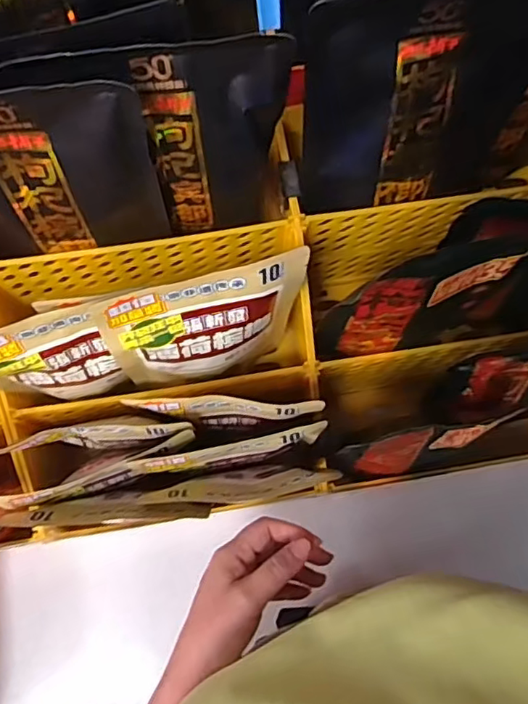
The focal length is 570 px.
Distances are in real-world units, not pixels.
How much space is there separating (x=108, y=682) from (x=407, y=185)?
1.816ft

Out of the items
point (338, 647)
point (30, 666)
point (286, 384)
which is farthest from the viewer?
point (30, 666)

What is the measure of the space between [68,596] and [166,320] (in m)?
0.349

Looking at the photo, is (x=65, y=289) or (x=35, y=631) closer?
(x=65, y=289)

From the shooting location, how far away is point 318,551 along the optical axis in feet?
1.477

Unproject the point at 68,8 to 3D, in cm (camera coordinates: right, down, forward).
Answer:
(-12.3, -21.6, 35.9)

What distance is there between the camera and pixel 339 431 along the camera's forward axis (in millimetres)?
615

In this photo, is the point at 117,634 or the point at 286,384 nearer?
the point at 286,384

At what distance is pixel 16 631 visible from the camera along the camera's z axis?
56.7 centimetres

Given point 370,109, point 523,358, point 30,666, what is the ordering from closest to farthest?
point 370,109 < point 523,358 < point 30,666

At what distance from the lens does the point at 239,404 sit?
42.4 centimetres

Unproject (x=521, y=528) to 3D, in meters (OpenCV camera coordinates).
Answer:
(0.280, 0.193, 0.626)

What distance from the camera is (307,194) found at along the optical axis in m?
0.447

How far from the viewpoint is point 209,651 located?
1.250 feet

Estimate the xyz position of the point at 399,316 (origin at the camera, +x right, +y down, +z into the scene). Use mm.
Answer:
(101, -26, 427)

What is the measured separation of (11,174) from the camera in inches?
13.91

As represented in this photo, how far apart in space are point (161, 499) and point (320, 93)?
0.976ft

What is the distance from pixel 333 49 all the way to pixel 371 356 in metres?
0.243

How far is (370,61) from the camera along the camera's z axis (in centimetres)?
35.3

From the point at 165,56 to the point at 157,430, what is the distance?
0.248 meters

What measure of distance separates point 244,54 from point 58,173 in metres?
0.133

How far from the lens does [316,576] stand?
45.4cm
